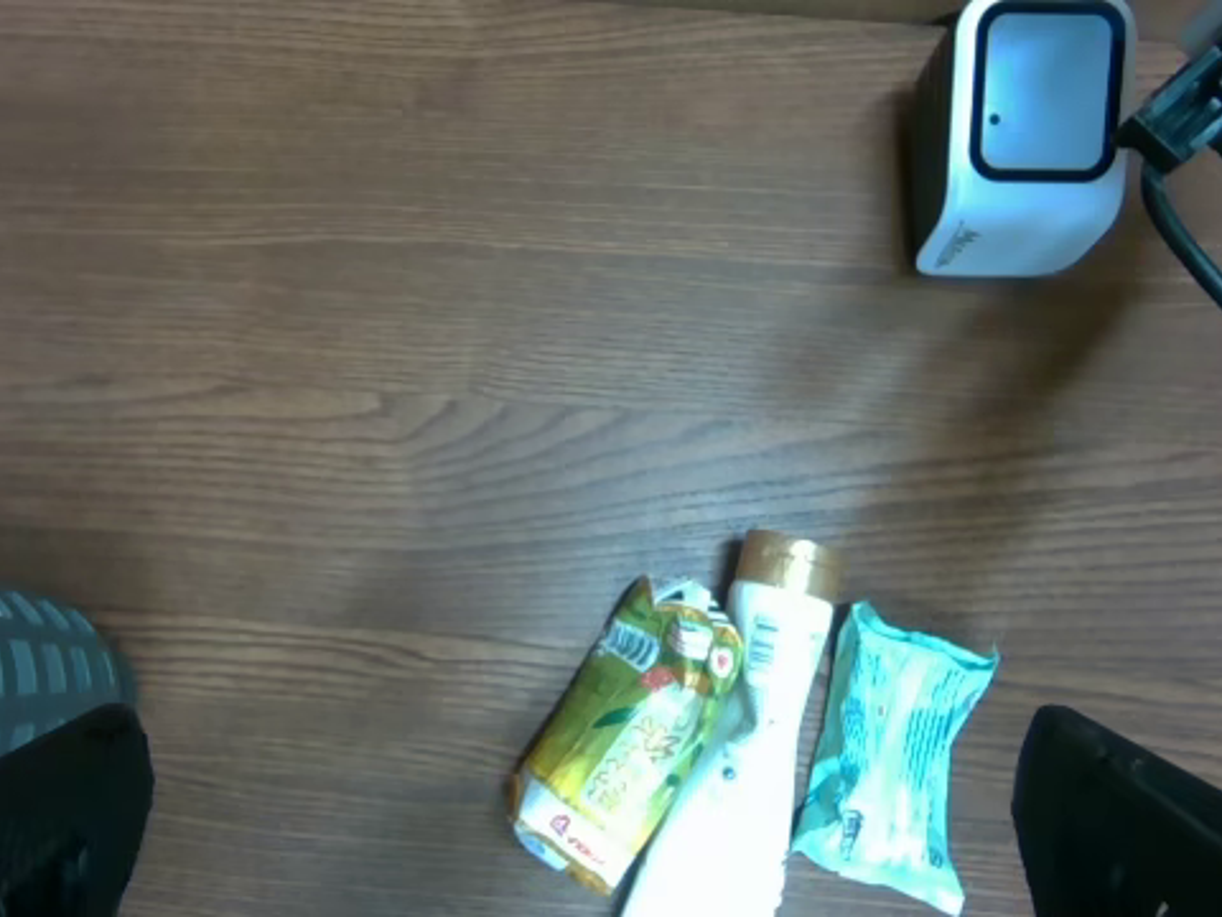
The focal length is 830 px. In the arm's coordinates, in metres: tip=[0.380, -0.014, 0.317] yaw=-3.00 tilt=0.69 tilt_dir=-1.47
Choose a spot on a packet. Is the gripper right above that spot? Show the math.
Packet: at (607, 765)
Spot straight below the gripper: (542, 681)
Gap right in the image ~ 0.027 m
Gap up in the image ~ -0.034 m
Image right, in the arm's axes = (cos(yaw), sin(yaw)) = (cos(-3.00), sin(-3.00)) = (-0.990, -0.141)
Image up, in the arm's axes = (-sin(yaw), cos(yaw)) = (0.141, -0.990)
Move = gap right * image right + gap up * image up = 0.027 * (-0.990, -0.141) + (-0.034) * (0.141, -0.990) = (-0.032, 0.030) m
Target = tip + move = (0.380, -0.014) + (-0.032, 0.030) = (0.348, 0.016) m
Length of the move = sqrt((-0.032)**2 + 0.030**2) = 0.044 m
Lined up (within 0.02 m)? 0.044 >= 0.02, so no
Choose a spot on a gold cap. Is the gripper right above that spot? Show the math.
Gold cap: at (795, 564)
Spot straight below the gripper: (542, 681)
Gap right in the image ~ 0.113 m
Gap up in the image ~ 0.053 m
Image right, in the arm's axes = (cos(yaw), sin(yaw)) = (cos(-3.00), sin(-3.00)) = (-0.990, -0.141)
Image up, in the arm's axes = (-sin(yaw), cos(yaw)) = (0.141, -0.990)
Move = gap right * image right + gap up * image up = 0.113 * (-0.990, -0.141) + 0.053 * (0.141, -0.990) = (-0.104, -0.068) m
Target = tip + move = (0.380, -0.014) + (-0.104, -0.068) = (0.276, -0.082) m
Length of the move = sqrt((-0.104)**2 + (-0.068)**2) = 0.124 m
Lined up (within 0.02 m)? 0.124 >= 0.02, so no
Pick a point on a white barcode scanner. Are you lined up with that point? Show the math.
White barcode scanner: at (1027, 77)
Spot straight below the gripper: (542, 681)
Gap right in the image ~ 0.231 m
Gap up in the image ~ 0.286 m
Image right, in the arm's axes = (cos(yaw), sin(yaw)) = (cos(-3.00), sin(-3.00)) = (-0.990, -0.141)
Image up, in the arm's axes = (-sin(yaw), cos(yaw)) = (0.141, -0.990)
Move = gap right * image right + gap up * image up = 0.231 * (-0.990, -0.141) + 0.286 * (0.141, -0.990) = (-0.188, -0.316) m
Target = tip + move = (0.380, -0.014) + (-0.188, -0.316) = (0.192, -0.330) m
Length of the move = sqrt((-0.188)**2 + (-0.316)**2) = 0.368 m
Lined up (within 0.02 m)? 0.368 >= 0.02, so no
